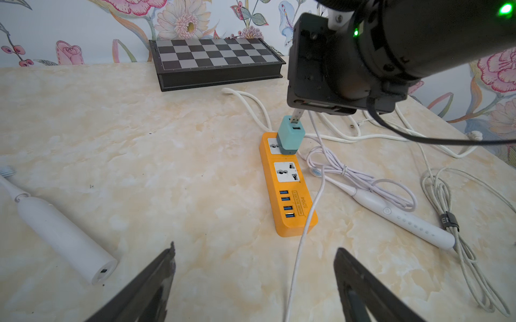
### Which of left or right would make the claim 'the teal adapter isn't on the gripper's ___' the truth, judging by the camera view?
Left

### If the gripper must move toward the teal adapter, should it shift left or right in the camera image?
Right

